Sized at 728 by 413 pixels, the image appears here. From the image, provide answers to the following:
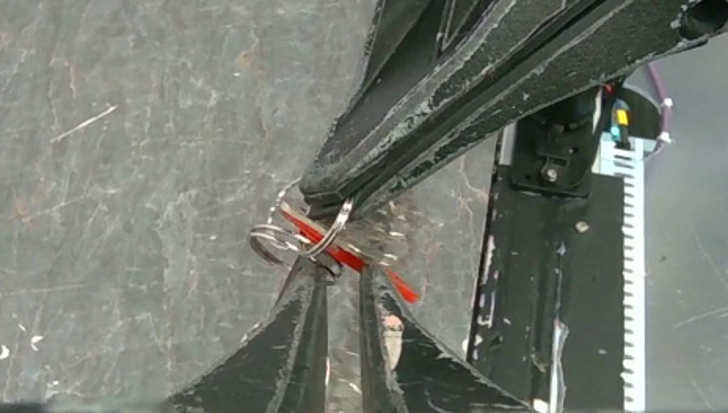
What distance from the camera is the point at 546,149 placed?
24.11 inches

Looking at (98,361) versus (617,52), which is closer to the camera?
(617,52)

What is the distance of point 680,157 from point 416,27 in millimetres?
545

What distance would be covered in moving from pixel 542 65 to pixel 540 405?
42.2cm

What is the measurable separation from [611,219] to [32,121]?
545 millimetres

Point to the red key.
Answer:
(352, 258)

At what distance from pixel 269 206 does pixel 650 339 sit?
0.329 metres

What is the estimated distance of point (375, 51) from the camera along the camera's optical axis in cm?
15.4

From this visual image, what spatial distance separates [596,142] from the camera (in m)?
0.625

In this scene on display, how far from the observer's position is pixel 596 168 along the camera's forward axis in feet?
2.033

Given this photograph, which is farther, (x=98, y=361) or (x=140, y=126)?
(x=140, y=126)

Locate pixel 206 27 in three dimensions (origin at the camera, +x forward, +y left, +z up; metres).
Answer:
(0.720, 0.170, 0.192)

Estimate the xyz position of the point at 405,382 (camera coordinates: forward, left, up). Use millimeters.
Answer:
(85, -5, -22)

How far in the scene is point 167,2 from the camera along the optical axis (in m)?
0.741

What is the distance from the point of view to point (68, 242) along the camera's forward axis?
1.879 ft

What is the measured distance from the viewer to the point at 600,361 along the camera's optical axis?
517 millimetres

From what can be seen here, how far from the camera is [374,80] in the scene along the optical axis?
0.150 m
